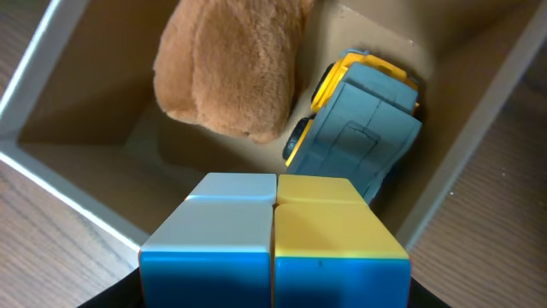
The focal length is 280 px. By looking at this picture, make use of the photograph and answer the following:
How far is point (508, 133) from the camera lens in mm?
197

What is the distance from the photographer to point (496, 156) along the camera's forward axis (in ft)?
0.650

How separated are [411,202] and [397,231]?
0.53 inches

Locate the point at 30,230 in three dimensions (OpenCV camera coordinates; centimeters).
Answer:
(-20.8, 6.7, 23.7)

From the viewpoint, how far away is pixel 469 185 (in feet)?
0.658

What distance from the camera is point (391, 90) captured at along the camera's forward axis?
137 mm

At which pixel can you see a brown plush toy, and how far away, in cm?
(232, 68), 13.2 cm

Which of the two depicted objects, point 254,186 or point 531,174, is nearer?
point 254,186

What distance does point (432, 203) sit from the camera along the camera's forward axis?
0.105 meters

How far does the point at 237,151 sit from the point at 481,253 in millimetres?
195

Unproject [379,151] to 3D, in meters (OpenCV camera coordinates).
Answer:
(0.054, 0.000, 0.138)

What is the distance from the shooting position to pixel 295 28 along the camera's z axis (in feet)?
0.491

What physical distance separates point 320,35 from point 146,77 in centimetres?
13.1

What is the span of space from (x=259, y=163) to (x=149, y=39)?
0.374 ft

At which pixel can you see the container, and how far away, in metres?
(78,198), 0.129 metres

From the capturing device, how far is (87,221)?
0.232 meters

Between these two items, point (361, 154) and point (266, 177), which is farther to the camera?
point (361, 154)

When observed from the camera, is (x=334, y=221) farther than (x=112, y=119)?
No

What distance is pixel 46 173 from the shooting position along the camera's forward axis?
0.131 metres
